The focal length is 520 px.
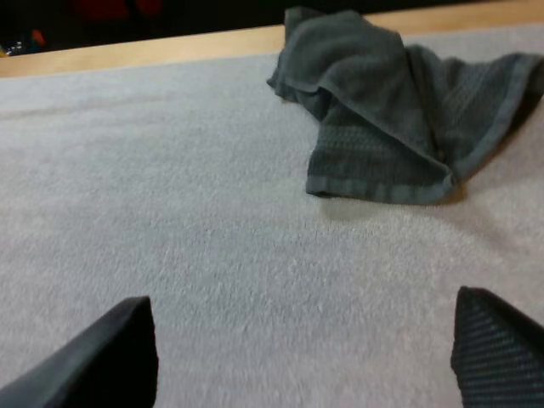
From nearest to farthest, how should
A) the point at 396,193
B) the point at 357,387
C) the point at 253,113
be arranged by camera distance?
the point at 357,387, the point at 396,193, the point at 253,113

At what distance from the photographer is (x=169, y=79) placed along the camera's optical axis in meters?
0.721

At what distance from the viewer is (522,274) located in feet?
1.319

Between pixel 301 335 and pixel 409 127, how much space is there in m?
0.213

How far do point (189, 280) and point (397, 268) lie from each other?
19.5cm

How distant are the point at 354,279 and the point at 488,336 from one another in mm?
349

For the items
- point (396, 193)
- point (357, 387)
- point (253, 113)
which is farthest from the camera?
point (253, 113)

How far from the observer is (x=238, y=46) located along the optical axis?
0.721 metres

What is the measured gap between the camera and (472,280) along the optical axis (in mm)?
411

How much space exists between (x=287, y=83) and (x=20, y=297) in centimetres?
36.9

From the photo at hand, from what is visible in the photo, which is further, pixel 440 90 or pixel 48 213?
pixel 48 213

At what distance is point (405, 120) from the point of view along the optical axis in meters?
0.485

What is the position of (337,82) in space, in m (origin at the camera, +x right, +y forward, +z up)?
(0.058, 0.516, 0.128)

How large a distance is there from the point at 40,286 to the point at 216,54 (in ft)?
1.261

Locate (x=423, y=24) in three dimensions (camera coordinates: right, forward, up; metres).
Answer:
(0.176, 0.631, 0.227)

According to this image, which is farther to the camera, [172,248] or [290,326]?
[172,248]

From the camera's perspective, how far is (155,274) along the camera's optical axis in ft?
1.683

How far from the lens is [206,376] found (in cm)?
42.9

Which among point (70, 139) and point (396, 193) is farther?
point (70, 139)

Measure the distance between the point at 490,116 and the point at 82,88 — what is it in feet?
1.907

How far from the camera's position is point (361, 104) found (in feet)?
1.641

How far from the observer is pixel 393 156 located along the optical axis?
486mm

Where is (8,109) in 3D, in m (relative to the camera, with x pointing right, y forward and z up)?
(-0.419, 0.809, 0.159)
